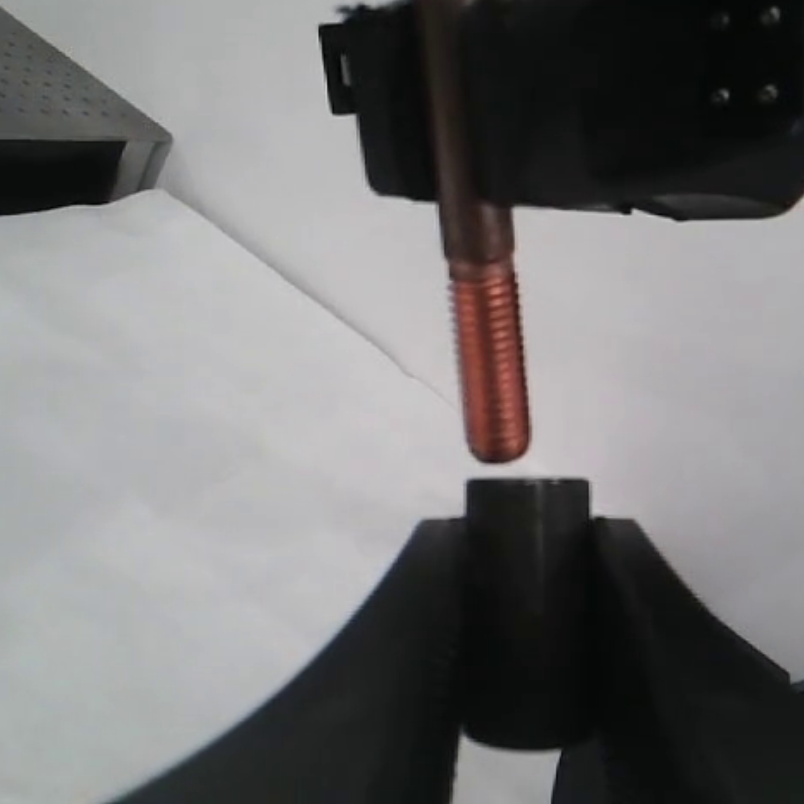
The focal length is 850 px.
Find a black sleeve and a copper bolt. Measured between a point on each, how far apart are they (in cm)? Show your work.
Black sleeve: pixel (527, 668), depth ≈ 10.5 cm
Copper bolt: pixel (484, 346), depth ≈ 11.0 cm
Difference across the image ≈ 4.0 cm
Depth difference = 11.0 − 10.5 = 0.5 cm
Straight-line distance = √(difference across the image² + depth difference²) = √(4.0² + 0.5²) = 4.0 cm
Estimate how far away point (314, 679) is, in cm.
7.7
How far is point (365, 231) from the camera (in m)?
0.826
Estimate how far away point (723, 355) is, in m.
0.757
